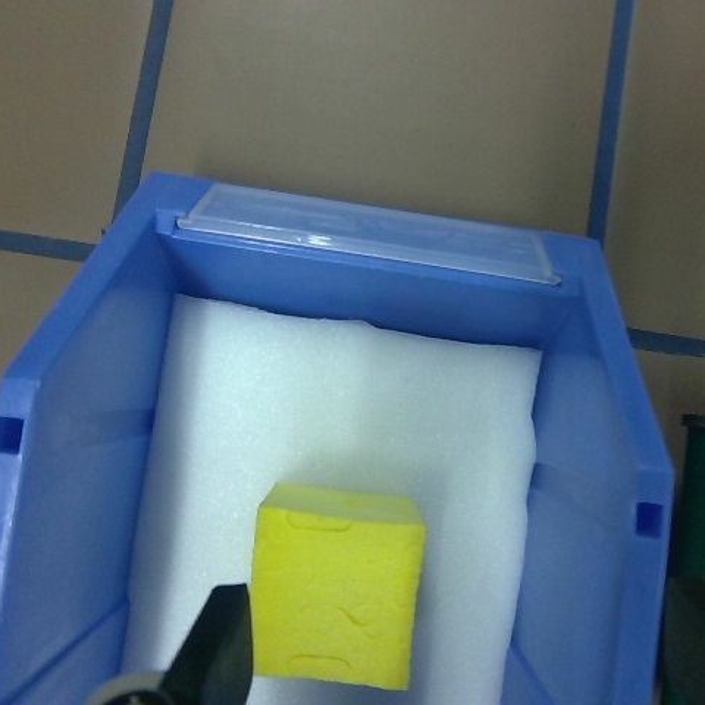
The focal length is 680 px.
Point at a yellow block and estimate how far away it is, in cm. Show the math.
Location: (335, 554)
Endpoints: (253, 577), (414, 594)
Apparent size = sqrt((414 - 253)^2 + (594 - 577)^2) = 162 px
Actual size: about 5.6 cm
Distance = focal length * actual size / apparent size = 680 * 5.6 / 162 = 23.5 cm
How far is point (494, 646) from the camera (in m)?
0.30
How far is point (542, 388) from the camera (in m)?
0.30
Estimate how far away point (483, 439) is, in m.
0.30
